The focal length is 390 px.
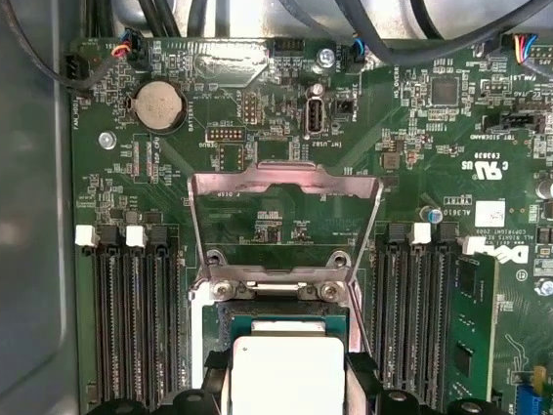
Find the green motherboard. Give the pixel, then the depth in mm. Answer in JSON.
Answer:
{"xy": [423, 125], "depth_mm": 172}

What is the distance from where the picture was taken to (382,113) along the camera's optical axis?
0.17m

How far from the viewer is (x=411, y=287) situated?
172mm

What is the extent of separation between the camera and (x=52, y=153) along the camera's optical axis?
158 millimetres

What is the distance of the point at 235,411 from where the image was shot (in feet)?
0.46

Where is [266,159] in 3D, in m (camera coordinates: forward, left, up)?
(0.171, 0.005, 0.021)

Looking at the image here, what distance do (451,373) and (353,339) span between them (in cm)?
4.5

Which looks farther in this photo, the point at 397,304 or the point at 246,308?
the point at 397,304

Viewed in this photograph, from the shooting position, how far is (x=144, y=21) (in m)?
0.18

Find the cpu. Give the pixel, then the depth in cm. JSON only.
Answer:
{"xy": [286, 390], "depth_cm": 13.9}

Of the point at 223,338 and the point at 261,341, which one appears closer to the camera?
the point at 261,341

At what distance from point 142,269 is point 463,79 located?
0.538 feet

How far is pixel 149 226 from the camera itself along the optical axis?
0.555 ft

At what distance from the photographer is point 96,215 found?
0.558ft

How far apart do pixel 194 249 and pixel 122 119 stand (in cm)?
6.5

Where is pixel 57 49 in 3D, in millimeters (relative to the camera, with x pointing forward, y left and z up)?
(159, 91, 66)

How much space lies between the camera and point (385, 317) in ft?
0.57

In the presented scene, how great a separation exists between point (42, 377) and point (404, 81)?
19.5cm
